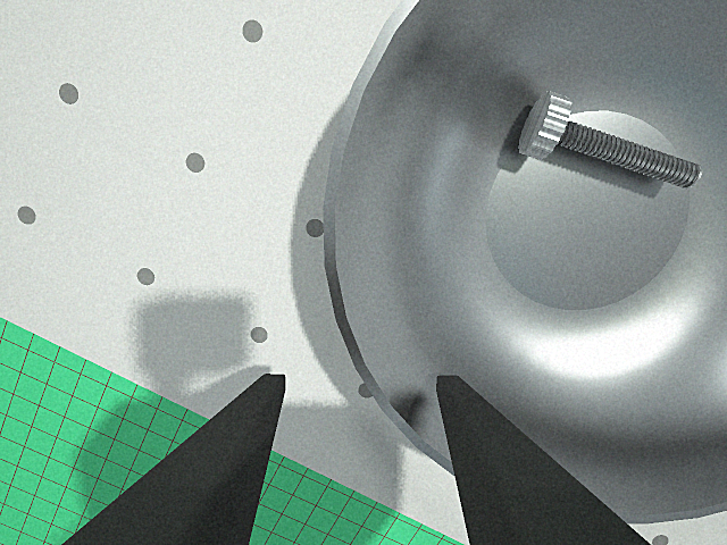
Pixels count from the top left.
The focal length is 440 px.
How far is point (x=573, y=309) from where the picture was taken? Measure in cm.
It's roughly 16.0 centimetres from the lens.
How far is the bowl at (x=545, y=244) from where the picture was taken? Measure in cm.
It's roughly 15.4 centimetres from the lens.
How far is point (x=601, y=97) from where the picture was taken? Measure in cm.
It's roughly 14.1 centimetres from the lens.
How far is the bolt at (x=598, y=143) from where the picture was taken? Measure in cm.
It's roughly 13.2 centimetres from the lens.
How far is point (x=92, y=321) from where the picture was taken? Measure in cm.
It's roughly 17.2 centimetres from the lens.
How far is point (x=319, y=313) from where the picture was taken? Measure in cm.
It's roughly 16.8 centimetres from the lens.
